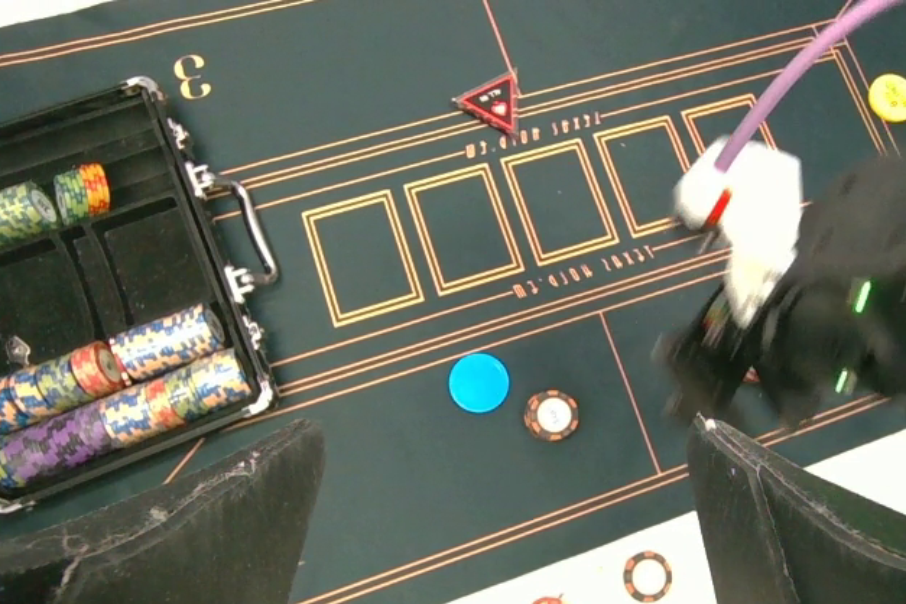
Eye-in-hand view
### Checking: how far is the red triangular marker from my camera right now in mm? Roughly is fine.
581

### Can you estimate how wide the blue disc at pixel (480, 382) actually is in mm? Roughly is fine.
51

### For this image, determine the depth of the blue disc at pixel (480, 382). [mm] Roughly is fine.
530

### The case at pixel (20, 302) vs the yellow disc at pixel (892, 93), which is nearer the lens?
case

